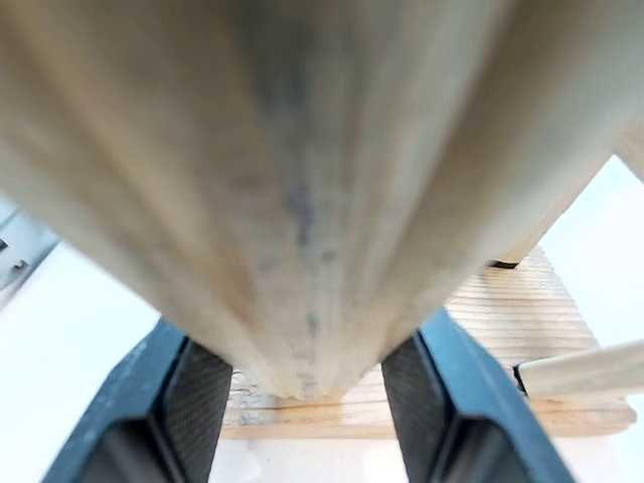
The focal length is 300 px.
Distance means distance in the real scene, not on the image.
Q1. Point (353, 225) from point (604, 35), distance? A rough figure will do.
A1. 0.03 meters

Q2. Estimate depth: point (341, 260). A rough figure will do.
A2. 0.05 meters

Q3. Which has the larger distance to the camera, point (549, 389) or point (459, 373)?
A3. Point (549, 389)

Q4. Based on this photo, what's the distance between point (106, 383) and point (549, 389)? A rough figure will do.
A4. 0.18 meters

